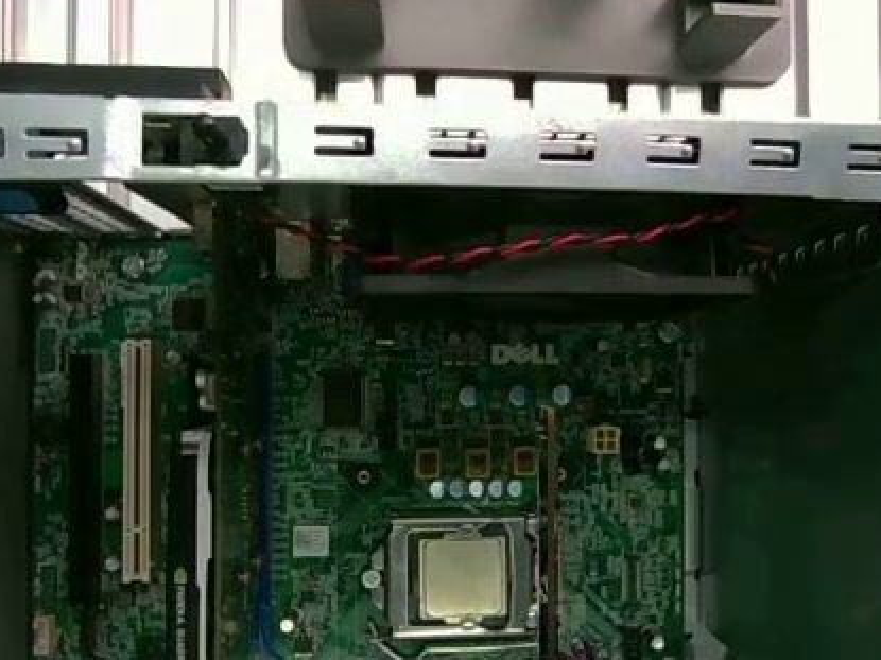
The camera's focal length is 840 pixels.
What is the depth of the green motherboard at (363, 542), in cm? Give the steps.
Physical size ≈ 24.3 cm
Opposite edges: (34, 534), (682, 550)
Apparent size = √((682 - 34)² + (550 - 534)²) = 648 px
Depth = focal length × physical size / apparent size = 840 × 24.3 / 648 = 31.5 cm
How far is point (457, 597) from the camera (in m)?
0.316
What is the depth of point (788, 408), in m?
0.261
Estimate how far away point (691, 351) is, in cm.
33.6
